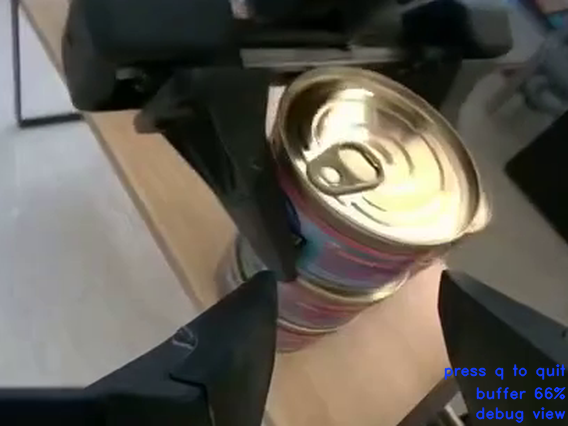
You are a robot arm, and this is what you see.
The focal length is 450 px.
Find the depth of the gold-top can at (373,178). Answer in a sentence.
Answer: I'd estimate 156 millimetres.
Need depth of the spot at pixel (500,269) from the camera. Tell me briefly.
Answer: Looks like 1942 millimetres.
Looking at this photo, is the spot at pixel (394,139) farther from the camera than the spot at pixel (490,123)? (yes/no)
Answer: no
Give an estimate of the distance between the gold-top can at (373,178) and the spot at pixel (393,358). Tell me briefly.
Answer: Roughly 181 millimetres.
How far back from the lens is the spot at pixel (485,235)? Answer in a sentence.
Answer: It's 2031 millimetres away.
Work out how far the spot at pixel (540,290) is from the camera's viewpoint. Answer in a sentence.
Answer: I'd estimate 1968 millimetres.
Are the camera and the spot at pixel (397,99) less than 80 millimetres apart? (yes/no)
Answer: no
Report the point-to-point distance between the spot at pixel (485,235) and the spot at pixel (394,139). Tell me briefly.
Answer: Roughly 2069 millimetres.
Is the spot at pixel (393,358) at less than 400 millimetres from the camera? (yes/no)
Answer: yes
